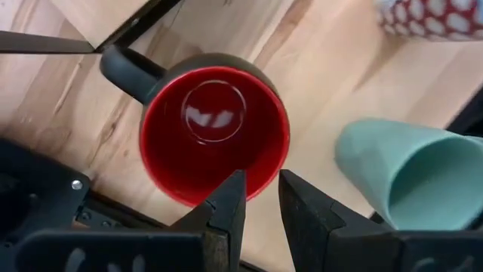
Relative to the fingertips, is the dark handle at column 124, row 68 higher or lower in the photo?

Higher

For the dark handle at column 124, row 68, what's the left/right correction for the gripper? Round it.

8 cm left

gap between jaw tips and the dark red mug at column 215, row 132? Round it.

13 cm

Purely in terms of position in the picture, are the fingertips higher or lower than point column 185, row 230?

Higher

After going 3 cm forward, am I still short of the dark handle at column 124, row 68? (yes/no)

Yes

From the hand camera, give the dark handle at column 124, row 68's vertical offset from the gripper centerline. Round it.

5 cm up

